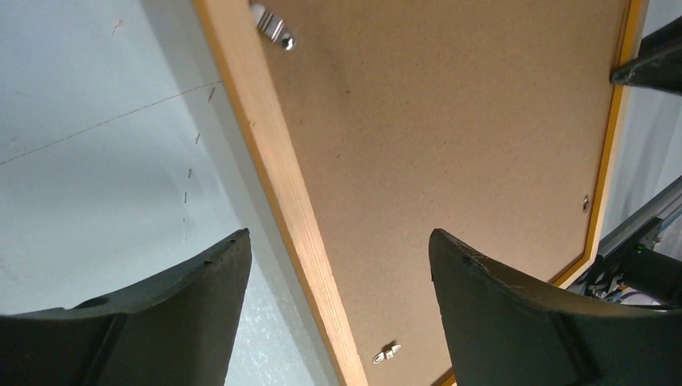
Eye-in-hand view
The range offset of the spot at x=595, y=167 beyond the spot at x=330, y=297 is one hundred forty-five millimetres.
The range offset of the spot at x=452, y=75 beyond the spot at x=573, y=319 is one hundred fifty millimetres.
The range offset of the spot at x=258, y=216 beyond the spot at x=40, y=45 is sixty-three millimetres.
The distance from the camera to the spot at x=468, y=330 is one hundred four millimetres.
The actual distance between the spot at x=468, y=330 and the spot at x=452, y=75 is close to one hundred fifty-five millimetres.
